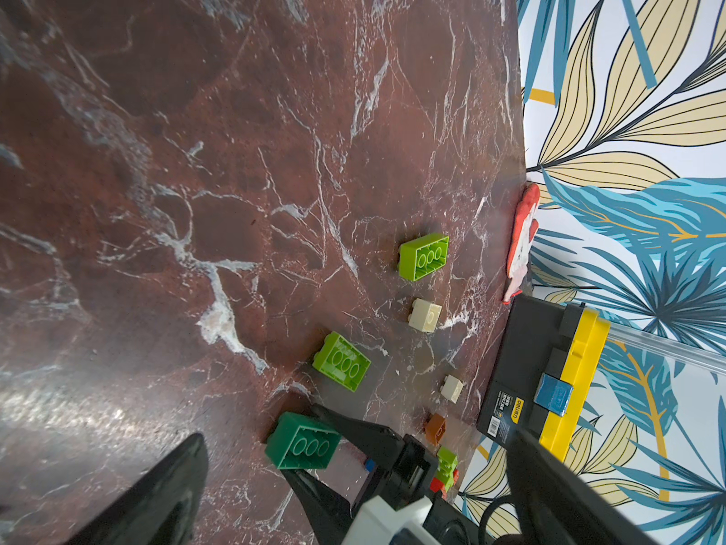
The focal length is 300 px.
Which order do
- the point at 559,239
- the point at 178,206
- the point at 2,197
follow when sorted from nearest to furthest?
the point at 2,197 → the point at 178,206 → the point at 559,239

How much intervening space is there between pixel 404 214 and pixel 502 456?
0.836 meters

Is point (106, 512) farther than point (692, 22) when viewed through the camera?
No

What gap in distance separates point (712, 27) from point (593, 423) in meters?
0.803

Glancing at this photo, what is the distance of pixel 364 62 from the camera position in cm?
21.8

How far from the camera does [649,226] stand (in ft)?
1.871

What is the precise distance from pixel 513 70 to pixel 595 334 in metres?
0.502

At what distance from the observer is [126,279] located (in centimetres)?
14.4

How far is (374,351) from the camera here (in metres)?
0.326

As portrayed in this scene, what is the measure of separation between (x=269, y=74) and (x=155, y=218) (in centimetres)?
9.6

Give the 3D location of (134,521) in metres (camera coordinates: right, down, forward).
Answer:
(-0.048, 0.049, 0.063)

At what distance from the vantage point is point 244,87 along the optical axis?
0.531 feet

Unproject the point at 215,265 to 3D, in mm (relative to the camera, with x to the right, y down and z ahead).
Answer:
(-85, -4, 174)

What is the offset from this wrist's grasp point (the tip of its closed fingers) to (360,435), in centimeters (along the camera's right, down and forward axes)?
(0.0, 7.0, 14.7)

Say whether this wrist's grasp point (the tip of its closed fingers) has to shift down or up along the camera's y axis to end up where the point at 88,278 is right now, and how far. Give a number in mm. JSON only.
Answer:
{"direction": "up", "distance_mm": 48}

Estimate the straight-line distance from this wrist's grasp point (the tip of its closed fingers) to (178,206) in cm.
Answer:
13.5

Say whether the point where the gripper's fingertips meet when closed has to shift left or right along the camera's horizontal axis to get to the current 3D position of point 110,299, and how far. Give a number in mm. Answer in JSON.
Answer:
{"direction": "left", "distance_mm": 117}

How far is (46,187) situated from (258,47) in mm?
115

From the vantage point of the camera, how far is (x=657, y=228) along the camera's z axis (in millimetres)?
565

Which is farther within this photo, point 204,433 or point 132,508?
point 204,433

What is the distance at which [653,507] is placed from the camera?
0.690 metres

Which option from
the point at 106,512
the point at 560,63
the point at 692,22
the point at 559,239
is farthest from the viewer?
the point at 559,239

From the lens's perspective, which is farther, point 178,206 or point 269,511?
point 269,511

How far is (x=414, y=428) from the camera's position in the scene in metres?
0.471

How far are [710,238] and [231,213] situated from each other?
756mm

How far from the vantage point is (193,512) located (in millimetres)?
86

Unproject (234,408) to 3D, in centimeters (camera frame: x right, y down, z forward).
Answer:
(-8.9, 8.7, 20.9)
